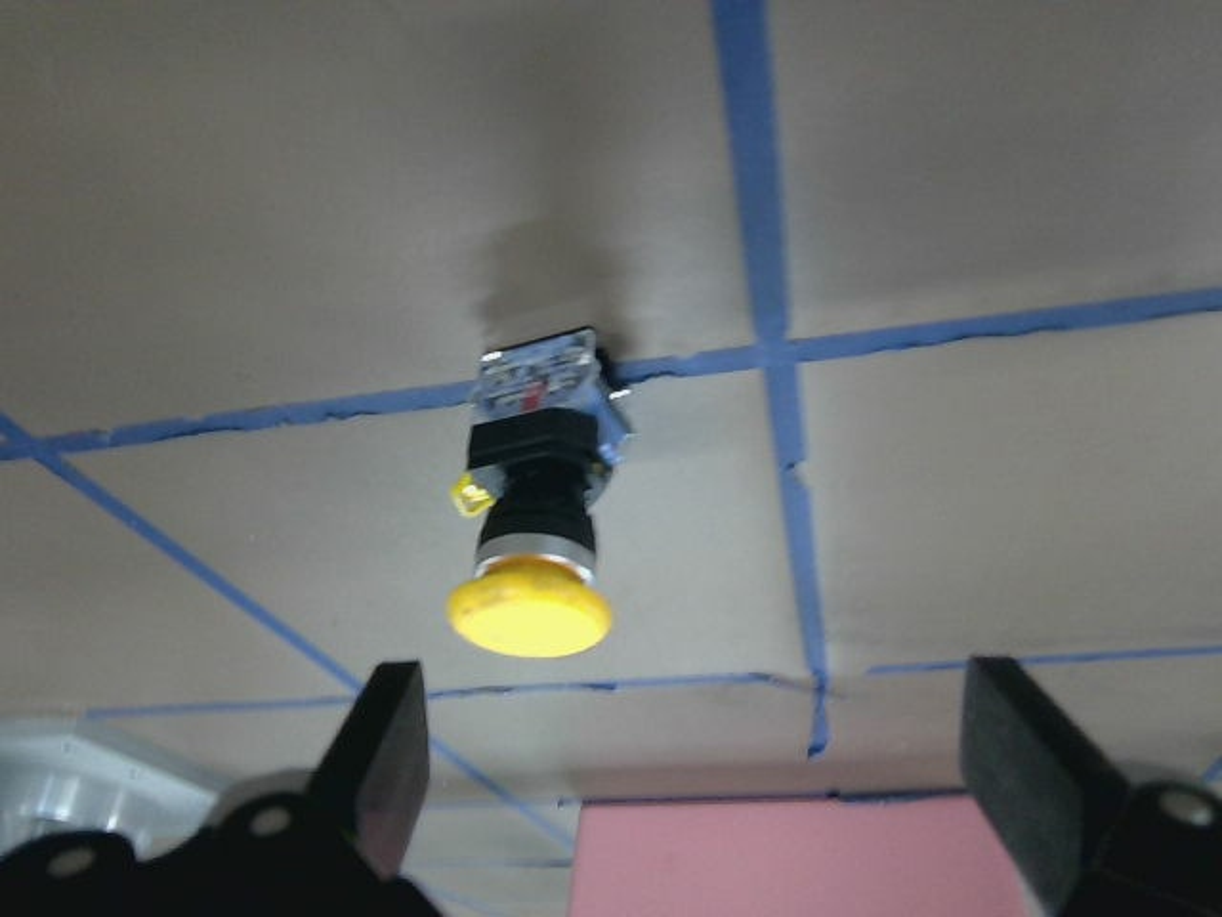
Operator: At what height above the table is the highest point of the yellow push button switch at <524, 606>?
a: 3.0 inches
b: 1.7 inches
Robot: a
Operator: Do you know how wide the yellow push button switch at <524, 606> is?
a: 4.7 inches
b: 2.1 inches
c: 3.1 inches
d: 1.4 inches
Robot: d
